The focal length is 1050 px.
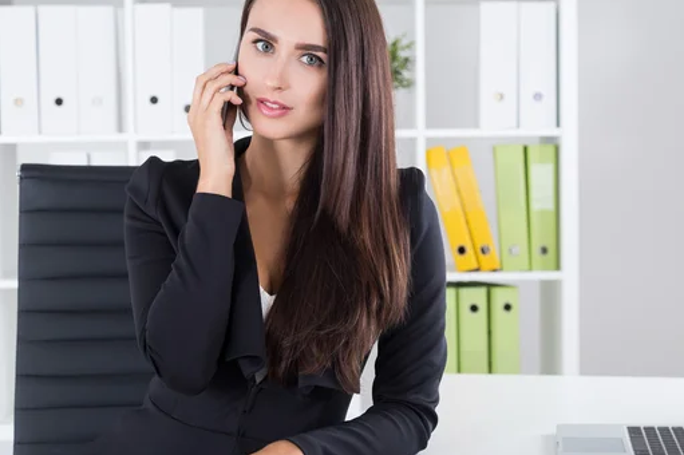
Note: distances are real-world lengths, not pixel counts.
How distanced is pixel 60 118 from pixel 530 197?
4.60 feet

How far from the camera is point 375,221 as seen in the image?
1.48m

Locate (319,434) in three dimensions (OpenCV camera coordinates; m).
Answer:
(-0.03, 0.24, 1.21)

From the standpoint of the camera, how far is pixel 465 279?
123 inches

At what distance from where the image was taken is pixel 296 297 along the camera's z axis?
4.67 feet

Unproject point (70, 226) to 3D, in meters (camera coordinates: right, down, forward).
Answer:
(-0.45, 0.00, 1.73)

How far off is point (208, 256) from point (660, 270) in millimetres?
3036

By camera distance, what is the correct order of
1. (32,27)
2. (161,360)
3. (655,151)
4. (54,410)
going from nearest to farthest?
(161,360) → (54,410) → (32,27) → (655,151)

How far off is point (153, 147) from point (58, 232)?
1832 millimetres

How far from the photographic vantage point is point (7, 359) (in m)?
3.17

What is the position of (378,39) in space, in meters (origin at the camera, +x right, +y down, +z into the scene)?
(0.05, -0.27, 1.49)

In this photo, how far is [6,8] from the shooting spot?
3.07 metres

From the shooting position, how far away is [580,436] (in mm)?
1295

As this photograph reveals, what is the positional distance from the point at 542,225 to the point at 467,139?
2.84ft

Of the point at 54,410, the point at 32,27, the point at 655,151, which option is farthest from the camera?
the point at 655,151

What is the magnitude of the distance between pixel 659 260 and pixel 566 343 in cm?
109

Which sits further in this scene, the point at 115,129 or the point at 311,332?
the point at 115,129

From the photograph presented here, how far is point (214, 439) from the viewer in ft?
4.52

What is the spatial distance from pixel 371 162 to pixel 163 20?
1.74 meters

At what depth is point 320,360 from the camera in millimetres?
1354

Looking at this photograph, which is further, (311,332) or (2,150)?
(2,150)

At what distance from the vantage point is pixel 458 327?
3.13 m
